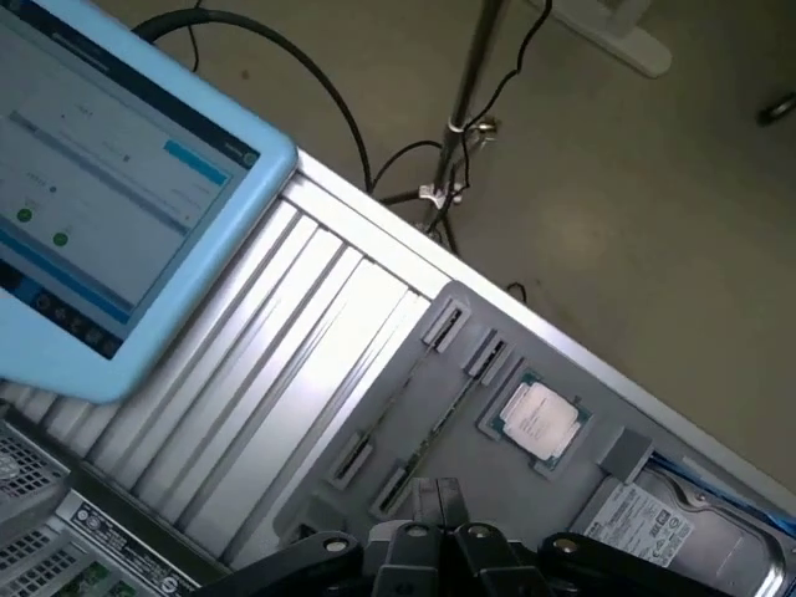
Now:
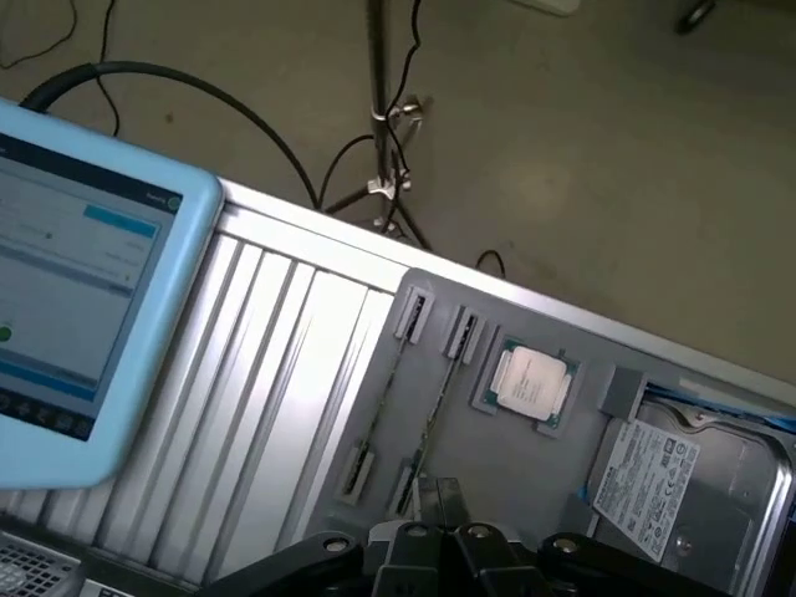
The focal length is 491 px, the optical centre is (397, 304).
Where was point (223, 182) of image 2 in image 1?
[299, 152]
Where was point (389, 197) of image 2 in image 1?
[438, 206]
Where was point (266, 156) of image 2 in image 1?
[328, 135]
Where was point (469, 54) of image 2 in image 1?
[549, 89]
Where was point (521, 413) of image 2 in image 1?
[523, 447]
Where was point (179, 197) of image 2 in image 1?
[256, 154]
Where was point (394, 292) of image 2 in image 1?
[432, 299]
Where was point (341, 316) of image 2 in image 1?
[375, 308]
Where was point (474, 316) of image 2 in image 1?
[503, 342]
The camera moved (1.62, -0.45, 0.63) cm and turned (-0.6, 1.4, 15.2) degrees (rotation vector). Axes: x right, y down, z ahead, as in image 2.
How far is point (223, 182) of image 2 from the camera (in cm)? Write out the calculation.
Match in image 1: (299, 152)
Lens distortion: small
With the camera's turn undone = (299, 152) rotated by (0.6, -1.4, -15.2) degrees = (249, 178)
Disparity in x = 249 − 223 = 26 px
Pixels from centre = 249 − 397 = -148 px
Depth = (focal length × move right − pixels from centre × move ahead) / disparity = (491 × 1.62 − (-148) × 0.63) / 26 = (795.42 − (-93.24)) / 26 = 888.66 / 26 = 34.2 cm
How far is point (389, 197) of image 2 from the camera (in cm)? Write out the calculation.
Match in image 1: (438, 206)
Lens distortion: small
With the camera's turn undone = (438, 206) rotated by (0.6, -1.4, -15.2) degrees = (398, 195)
Disparity in x = 398 − 389 = 9 px, too small to triangulate
Depth ≈ 81.5 cm
